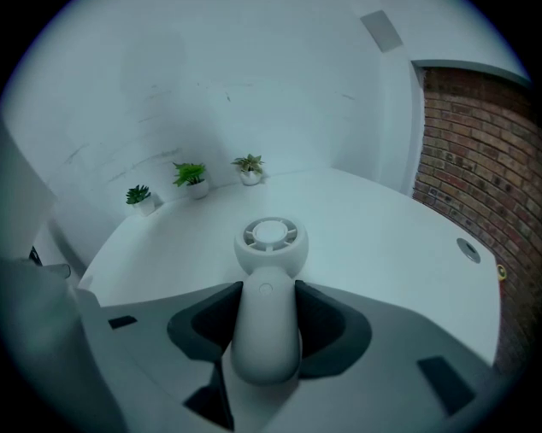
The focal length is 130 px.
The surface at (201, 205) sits 29 centimeters from the camera.
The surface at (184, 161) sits 31 centimeters from the camera.
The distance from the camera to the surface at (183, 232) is 21 centimeters.
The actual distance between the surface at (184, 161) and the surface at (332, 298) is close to 42 centimeters.
